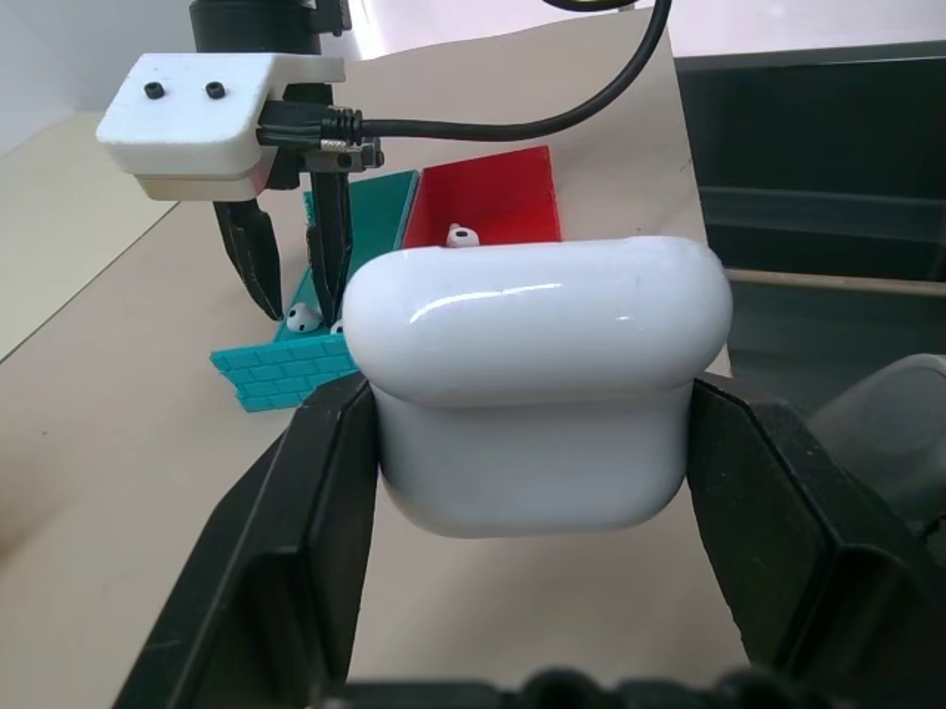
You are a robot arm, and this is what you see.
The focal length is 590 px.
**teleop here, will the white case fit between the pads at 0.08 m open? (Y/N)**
Y

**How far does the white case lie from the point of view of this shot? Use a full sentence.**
The white case sits 0.076 m from the camera.

